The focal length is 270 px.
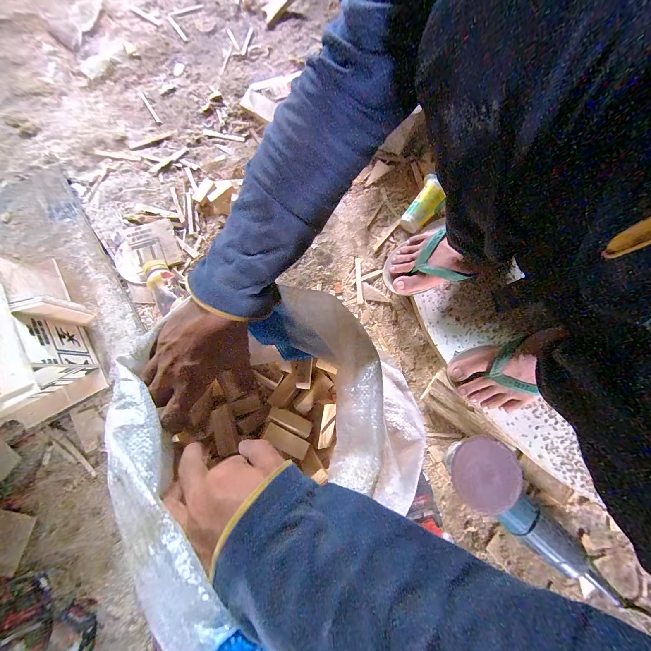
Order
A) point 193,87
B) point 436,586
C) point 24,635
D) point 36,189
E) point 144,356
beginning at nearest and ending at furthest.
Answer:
point 436,586 < point 144,356 < point 24,635 < point 36,189 < point 193,87

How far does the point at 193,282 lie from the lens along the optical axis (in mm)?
254

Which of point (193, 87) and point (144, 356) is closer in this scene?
point (144, 356)

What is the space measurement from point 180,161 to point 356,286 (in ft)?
1.541

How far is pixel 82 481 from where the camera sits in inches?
18.46

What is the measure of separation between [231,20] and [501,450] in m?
1.068

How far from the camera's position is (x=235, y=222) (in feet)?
0.803

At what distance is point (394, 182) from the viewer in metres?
0.597

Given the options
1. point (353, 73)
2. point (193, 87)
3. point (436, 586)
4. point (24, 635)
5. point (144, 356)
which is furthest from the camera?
point (193, 87)

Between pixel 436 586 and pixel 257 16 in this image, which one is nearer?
pixel 436 586

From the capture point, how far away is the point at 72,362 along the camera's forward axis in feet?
1.448

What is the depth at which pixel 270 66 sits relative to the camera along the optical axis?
2.067 ft

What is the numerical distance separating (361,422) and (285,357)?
0.382 feet

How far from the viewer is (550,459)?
1.464ft

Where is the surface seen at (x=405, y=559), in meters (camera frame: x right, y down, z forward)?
(0.055, 0.159, 0.186)

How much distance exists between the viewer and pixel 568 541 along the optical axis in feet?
1.388

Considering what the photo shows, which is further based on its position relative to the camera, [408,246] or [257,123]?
[257,123]

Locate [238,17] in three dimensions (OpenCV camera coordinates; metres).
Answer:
(-0.210, -0.745, 0.663)

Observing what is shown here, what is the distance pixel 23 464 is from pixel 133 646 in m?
0.338

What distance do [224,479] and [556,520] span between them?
558 millimetres

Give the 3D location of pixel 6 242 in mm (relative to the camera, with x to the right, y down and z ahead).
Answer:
(-608, -158, 523)

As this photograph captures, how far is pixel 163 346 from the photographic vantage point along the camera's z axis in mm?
263

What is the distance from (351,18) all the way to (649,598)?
33.89 inches
